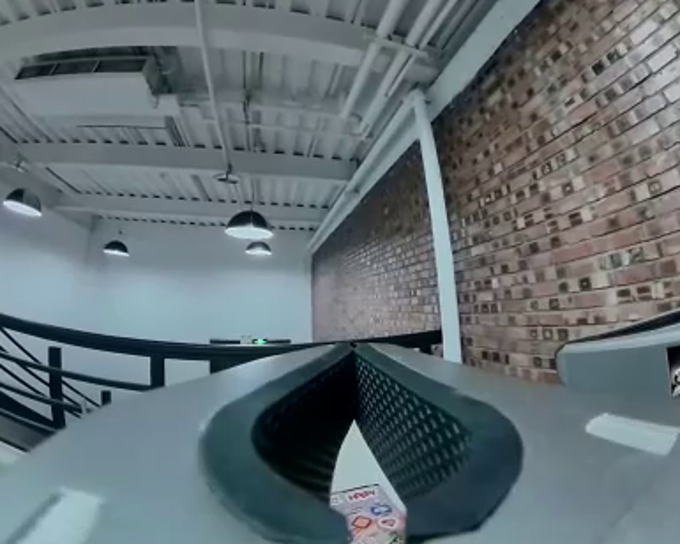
Q1. Estimate how far from the lens pixel (403,212) is. Round it.
A1. 211 centimeters

Q2. Along the viewing direction, how far away is pixel (560,288)? Round it.
A2. 87 centimeters

Q3. Which of pixel (467,25) or pixel (142,239) is the shorter distance from the camera?
A3. Pixel (467,25)

Q4. What's the range from the camera to pixel (292,204)? Round it.
A4. 468 centimeters

Q5. From where the camera is, is pixel (136,211) the more distant one compared to pixel (172,352)?
A5. Yes

Q6. Length of the straight line joining pixel (292,204) and pixel (136,211)? Round it.
A6. 291 centimeters

